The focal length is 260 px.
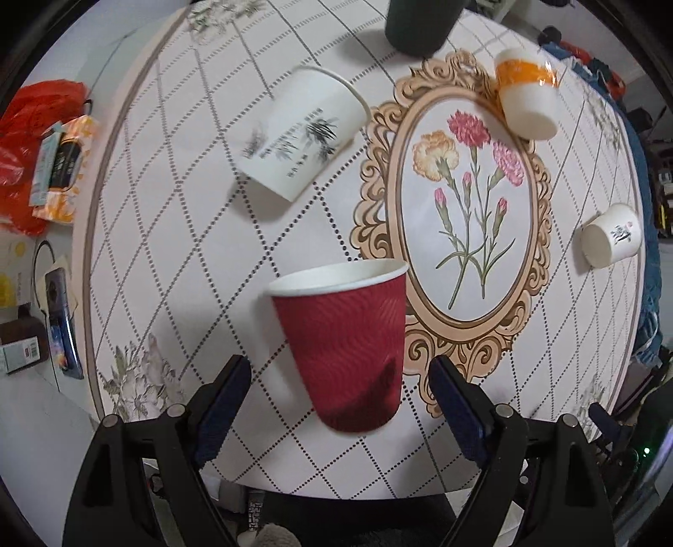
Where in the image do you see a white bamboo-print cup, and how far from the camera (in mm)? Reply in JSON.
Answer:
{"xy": [301, 134], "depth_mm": 142}

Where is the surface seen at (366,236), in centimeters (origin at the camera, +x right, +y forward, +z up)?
(2.3, 20.5, 3.9)

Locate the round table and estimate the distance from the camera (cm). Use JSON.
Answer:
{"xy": [176, 219], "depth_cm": 20.1}

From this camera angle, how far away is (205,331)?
20.9 cm

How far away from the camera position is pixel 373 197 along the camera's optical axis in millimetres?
203

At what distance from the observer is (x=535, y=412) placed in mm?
223

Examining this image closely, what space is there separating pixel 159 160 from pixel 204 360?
0.686 feet

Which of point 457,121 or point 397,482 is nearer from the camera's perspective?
point 457,121

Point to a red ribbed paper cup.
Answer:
(343, 341)

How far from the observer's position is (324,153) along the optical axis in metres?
0.159

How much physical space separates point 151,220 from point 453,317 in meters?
0.302

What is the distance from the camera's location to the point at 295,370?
213 mm

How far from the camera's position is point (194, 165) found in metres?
0.198

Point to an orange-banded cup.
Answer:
(525, 98)

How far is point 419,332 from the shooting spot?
212mm

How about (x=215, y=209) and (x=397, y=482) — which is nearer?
(x=215, y=209)

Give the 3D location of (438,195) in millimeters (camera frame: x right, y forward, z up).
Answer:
(87, 204, 79)

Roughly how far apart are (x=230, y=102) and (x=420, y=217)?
0.217m

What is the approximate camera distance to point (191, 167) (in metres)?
0.198

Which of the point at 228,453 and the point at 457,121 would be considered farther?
the point at 228,453

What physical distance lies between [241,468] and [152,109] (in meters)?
0.428

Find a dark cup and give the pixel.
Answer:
[420, 25]
